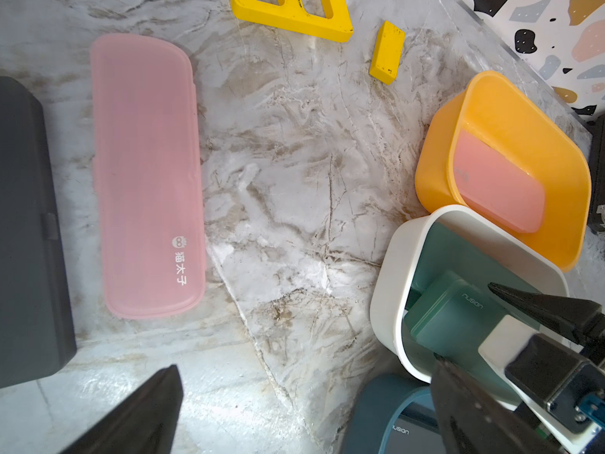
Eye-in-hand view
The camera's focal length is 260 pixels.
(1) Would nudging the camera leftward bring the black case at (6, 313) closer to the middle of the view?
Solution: yes
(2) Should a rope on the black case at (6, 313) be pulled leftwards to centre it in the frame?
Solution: no
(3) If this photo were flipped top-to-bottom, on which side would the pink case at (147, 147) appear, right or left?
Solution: left
